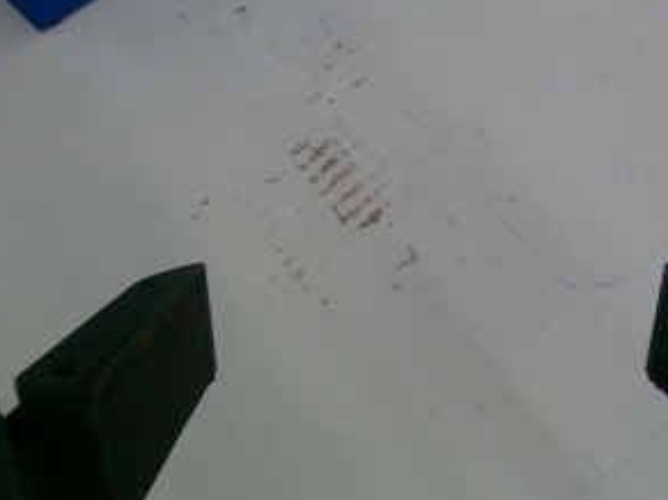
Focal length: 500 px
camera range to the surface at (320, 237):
0.304 meters
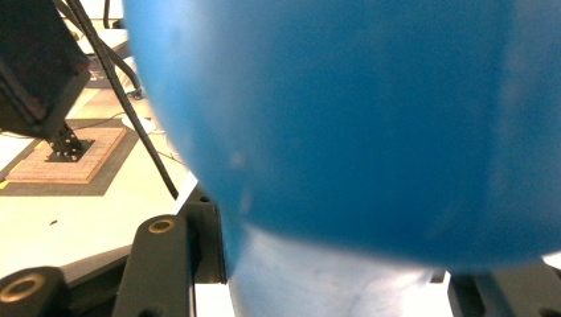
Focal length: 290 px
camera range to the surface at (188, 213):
0.085 meters
